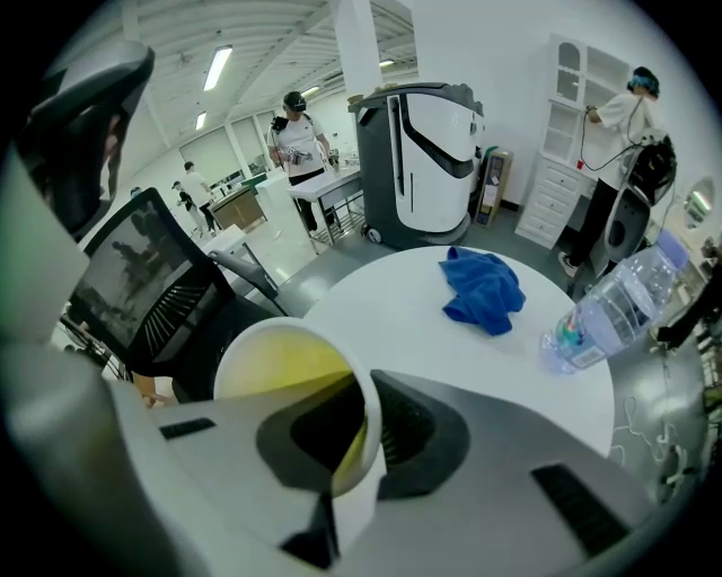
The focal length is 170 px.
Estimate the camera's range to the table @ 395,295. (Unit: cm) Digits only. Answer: 25.0
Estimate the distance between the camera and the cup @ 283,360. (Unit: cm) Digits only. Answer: 11.1
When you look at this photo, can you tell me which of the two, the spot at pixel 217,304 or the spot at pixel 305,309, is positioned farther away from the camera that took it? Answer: spot at pixel 305,309
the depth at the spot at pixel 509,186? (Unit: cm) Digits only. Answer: 137.9
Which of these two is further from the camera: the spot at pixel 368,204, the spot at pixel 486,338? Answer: spot at pixel 368,204
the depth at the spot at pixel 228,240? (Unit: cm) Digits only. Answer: 88.6
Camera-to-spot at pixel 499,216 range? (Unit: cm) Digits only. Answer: 142.8
